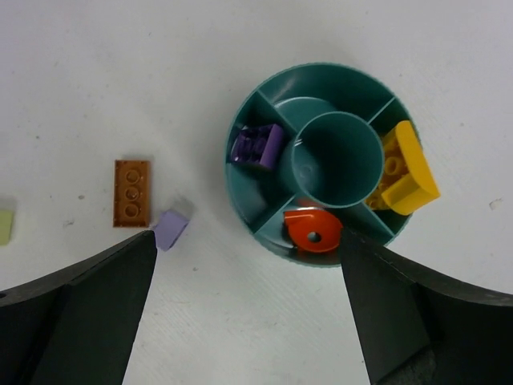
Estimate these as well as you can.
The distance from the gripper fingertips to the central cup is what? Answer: 6.1 inches
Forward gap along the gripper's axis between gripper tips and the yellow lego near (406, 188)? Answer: 2.3 inches
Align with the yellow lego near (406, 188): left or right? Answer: right
